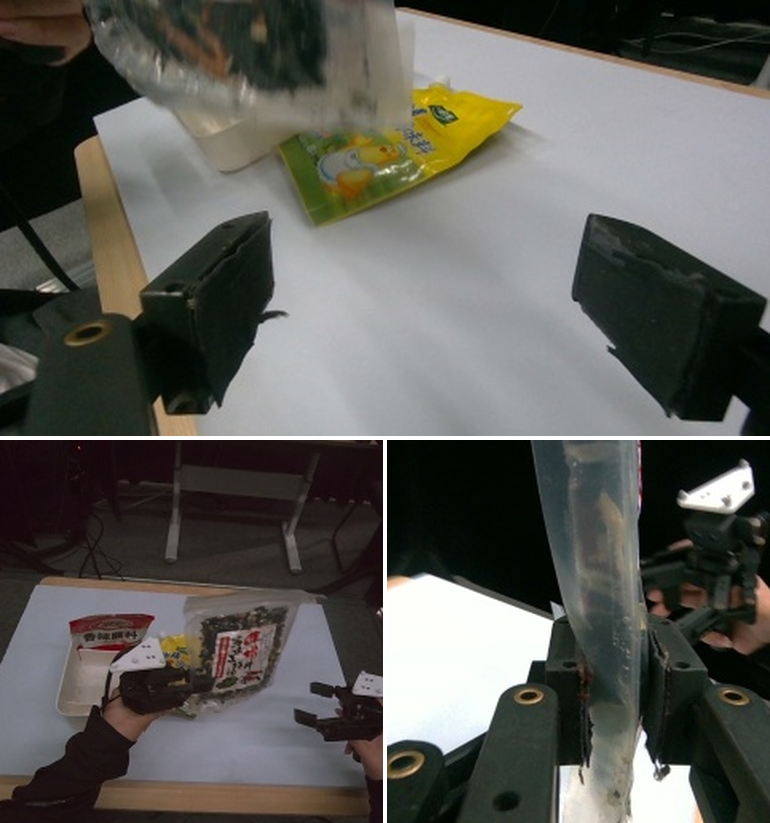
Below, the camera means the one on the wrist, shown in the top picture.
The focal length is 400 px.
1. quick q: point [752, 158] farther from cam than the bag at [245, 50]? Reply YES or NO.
YES
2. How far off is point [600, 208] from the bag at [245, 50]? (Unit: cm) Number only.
25
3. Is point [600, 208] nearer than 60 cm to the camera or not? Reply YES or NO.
YES
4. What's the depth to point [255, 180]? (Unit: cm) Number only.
38
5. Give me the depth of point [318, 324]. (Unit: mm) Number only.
250
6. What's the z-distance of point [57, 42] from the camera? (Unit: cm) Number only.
24
